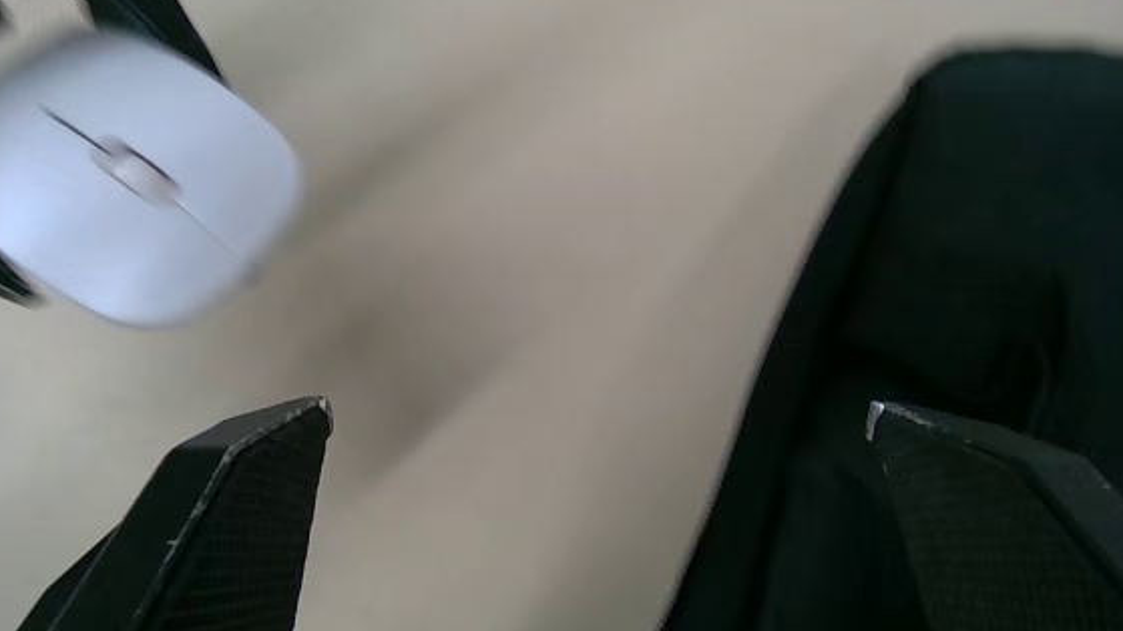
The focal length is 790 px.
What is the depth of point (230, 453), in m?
0.073
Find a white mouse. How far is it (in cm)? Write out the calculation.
Pixel: (107, 163)
Endpoints: (32, 271), (198, 67)
Size in pixels = √((198 - 32)² + (271 - 67)²) = 263 px
Actual size ≈ 5.1 cm
Depth = focal length · actual size / size in pixels = 790 · 5.1 / 263 = 15.3 cm
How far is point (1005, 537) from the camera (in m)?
0.074
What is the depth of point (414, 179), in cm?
26.7
